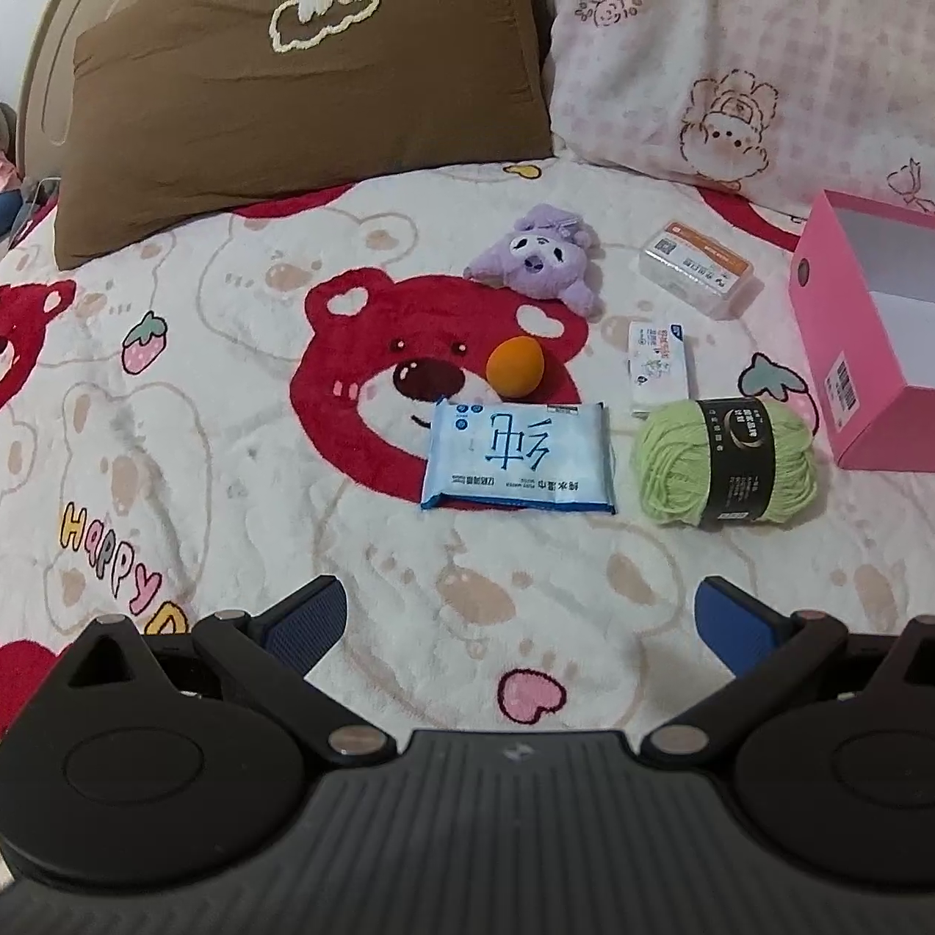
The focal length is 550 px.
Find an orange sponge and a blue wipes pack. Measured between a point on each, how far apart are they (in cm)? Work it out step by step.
Orange sponge: at (516, 366), depth ≈ 38.2 cm
Blue wipes pack: at (520, 456), depth ≈ 35.7 cm
Difference across the image ≈ 6.3 cm
Depth difference = 38.2 − 35.7 = 2.5 cm
Total distance = √(difference across the image² + depth difference²) = √(6.3² + 2.5²) = 6.8 cm
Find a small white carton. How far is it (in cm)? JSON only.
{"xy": [657, 362], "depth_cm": 39.4}
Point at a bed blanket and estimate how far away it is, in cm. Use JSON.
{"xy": [215, 456], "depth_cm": 37.4}
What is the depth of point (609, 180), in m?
0.514
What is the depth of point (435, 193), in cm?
50.4
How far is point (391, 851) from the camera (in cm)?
4.2
